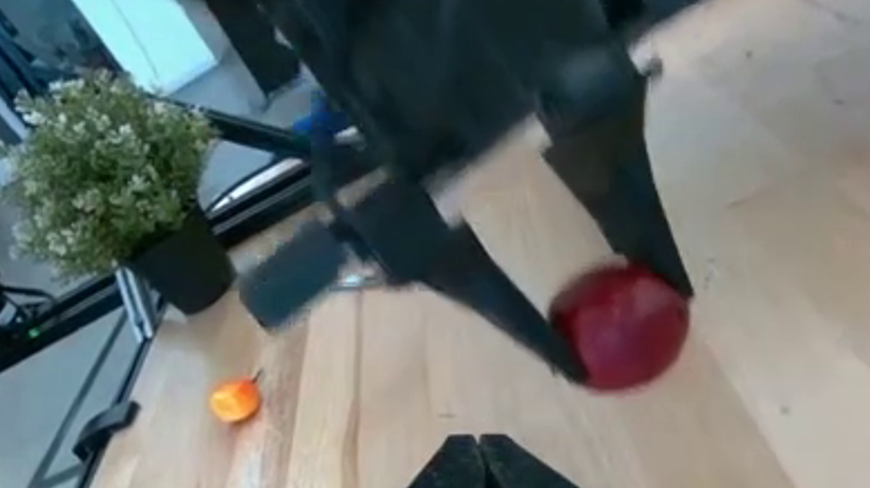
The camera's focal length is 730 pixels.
Query: Which thirds line would the small orange fruit @ (233, 395) have to cross the centre of the frame to reach: right or left?
A: left
B: right
Result: B: right
Query: If you read the photo like a line of English text, does the small orange fruit @ (233, 395) come before or after the middle?
A: after
B: before
Result: B: before
Query: Picture a shutter sliding up over the image from the bottom. Which gets covered first: the small orange fruit @ (233, 395) or the dark red fruit @ (616, 312)?
A: the dark red fruit
B: the small orange fruit
Result: B: the small orange fruit
Query: If they were exactly equal in size, which would fill less of the frame: the small orange fruit @ (233, 395) or the dark red fruit @ (616, 312)?
A: the small orange fruit
B: the dark red fruit
Result: A: the small orange fruit
